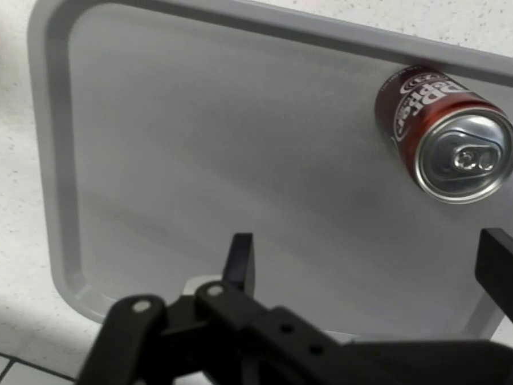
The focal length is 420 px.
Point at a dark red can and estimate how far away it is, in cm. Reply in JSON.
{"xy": [426, 114], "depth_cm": 21.8}
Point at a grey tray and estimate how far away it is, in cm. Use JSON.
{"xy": [204, 143], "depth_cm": 32.3}
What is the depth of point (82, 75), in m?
0.298
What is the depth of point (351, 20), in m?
0.284
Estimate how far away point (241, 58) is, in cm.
29.3
